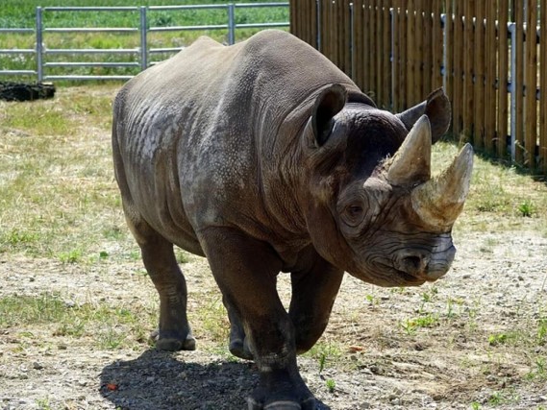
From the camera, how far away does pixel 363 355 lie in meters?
12.0

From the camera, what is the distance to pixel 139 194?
11.9 meters

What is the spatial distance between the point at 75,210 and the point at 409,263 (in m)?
11.6

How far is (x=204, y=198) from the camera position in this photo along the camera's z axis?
10.3 m

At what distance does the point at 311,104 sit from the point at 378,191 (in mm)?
1257

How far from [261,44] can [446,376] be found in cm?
218

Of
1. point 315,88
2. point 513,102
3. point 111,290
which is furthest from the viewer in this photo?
point 513,102

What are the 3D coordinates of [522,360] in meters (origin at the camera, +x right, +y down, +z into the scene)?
(1.40, 0.88, 11.75)

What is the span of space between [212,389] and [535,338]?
2272 millimetres

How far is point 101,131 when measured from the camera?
29.5 m

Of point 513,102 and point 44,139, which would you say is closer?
point 513,102

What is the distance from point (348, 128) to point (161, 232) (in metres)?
2.99

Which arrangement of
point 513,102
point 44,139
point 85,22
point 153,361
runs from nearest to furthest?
1. point 153,361
2. point 513,102
3. point 44,139
4. point 85,22

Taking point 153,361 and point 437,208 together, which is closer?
point 437,208

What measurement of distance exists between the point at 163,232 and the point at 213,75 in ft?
3.62

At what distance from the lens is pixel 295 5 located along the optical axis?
119 ft

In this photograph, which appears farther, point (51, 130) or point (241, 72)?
point (51, 130)

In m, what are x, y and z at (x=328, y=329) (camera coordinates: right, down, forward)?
(0.34, 0.78, 12.98)

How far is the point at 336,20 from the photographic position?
105ft

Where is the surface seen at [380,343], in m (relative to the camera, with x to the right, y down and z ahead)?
(0.63, 0.82, 12.40)

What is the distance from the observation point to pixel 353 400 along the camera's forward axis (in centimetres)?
1072

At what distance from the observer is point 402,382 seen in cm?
1119

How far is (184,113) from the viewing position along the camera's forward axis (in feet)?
36.3
